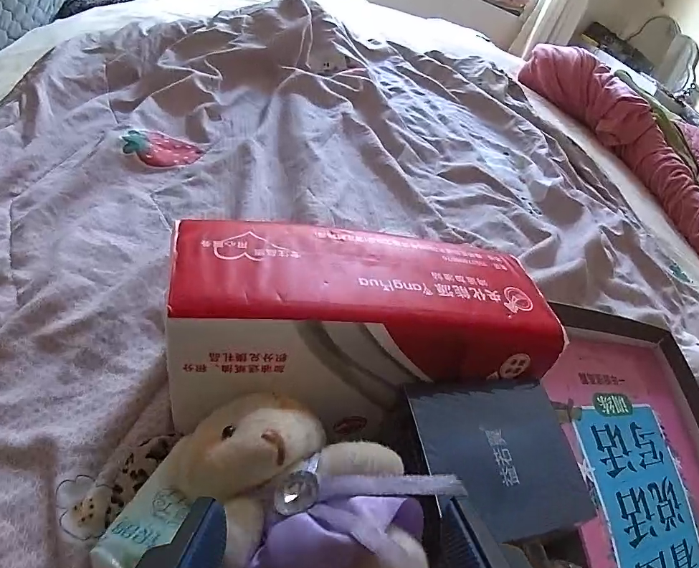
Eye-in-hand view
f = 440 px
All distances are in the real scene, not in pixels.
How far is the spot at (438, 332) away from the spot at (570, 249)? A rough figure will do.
29 cm
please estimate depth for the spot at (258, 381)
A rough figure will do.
16 cm
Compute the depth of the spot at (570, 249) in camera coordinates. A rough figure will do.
39 cm
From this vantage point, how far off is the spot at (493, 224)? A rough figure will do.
40 cm
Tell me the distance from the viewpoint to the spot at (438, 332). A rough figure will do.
17 cm
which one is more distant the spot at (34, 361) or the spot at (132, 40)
The spot at (132, 40)
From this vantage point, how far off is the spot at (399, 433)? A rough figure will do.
18 cm
